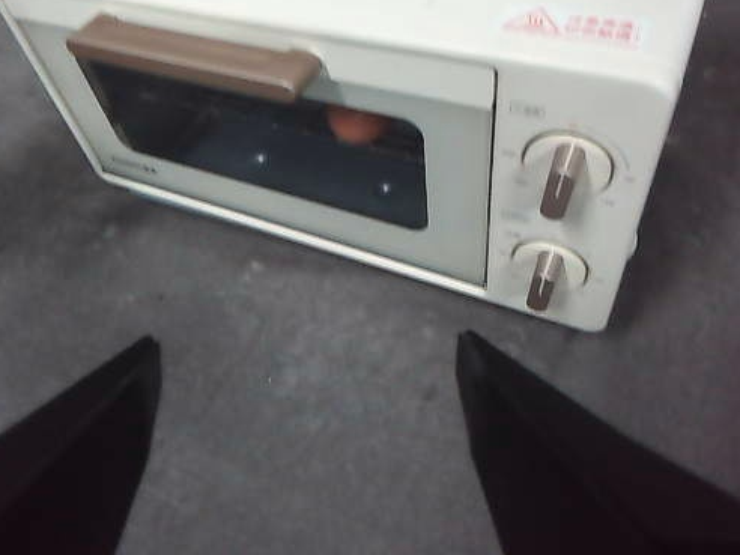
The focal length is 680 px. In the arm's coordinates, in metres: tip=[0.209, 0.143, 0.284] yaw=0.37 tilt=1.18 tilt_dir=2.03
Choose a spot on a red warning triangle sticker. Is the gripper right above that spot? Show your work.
Red warning triangle sticker: pixel (569, 24)
Going straight down, the gripper lands: below the picture
Offset right in the picture ≈ 0.094 m
Offset up in the picture ≈ 0.173 m
Picture right, in the arm's axes = (cos(yaw), sin(yaw)) = (cos(0.37), sin(0.37)) = (0.932, 0.362)
Picture up, in the arm's axes = (-sin(yaw), cos(yaw)) = (-0.362, 0.932)
Move = offset right · picture right + offset up · picture up = 0.094 · (0.932, 0.362) + 0.173 · (-0.362, 0.932) = (0.025, 0.195) m
New position = tip + move = (0.209, 0.143) + (0.025, 0.195) = (0.234, 0.338) m
Length of the move = √(0.025² + 0.195²) = 0.197 m
Lined up (within 0.02 m)? 0.197 ≥ 0.02, so no
